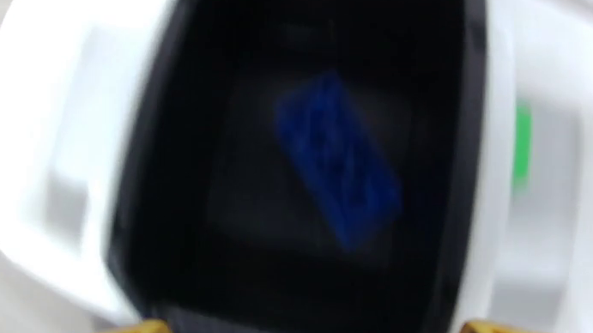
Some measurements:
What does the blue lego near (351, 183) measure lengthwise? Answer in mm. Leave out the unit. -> 81
